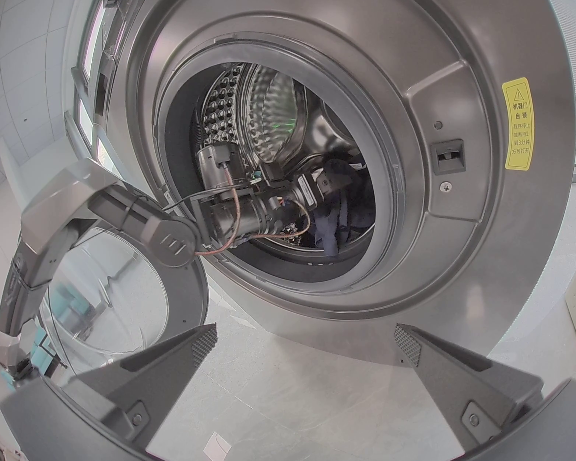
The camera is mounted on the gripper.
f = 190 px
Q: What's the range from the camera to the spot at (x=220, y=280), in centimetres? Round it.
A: 45
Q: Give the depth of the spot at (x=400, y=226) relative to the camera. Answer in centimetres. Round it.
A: 14
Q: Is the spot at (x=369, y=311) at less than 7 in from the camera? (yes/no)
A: no
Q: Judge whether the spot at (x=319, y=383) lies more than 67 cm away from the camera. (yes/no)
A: no
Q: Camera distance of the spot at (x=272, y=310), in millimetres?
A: 408
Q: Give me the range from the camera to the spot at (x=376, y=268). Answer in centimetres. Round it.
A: 18
